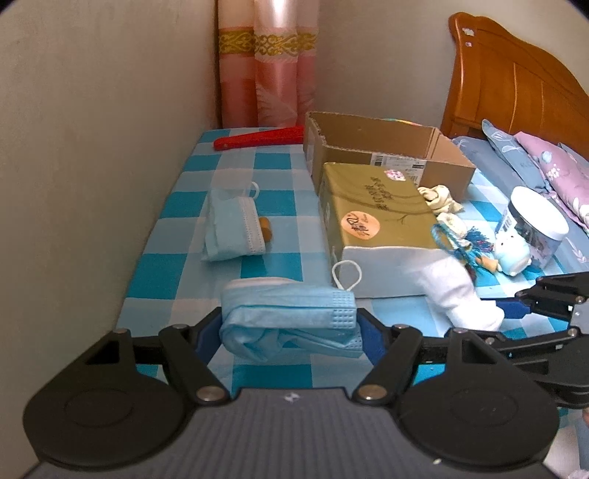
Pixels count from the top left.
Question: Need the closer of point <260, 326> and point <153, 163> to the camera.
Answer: point <260, 326>

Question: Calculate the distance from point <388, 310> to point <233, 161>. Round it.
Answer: 31 cm

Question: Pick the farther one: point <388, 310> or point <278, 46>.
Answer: point <278, 46>

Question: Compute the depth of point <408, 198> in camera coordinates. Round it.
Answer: 23 cm

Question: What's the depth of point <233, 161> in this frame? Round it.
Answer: 40 cm

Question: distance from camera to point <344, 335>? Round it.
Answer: 13 cm

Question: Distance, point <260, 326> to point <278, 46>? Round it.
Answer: 53 cm

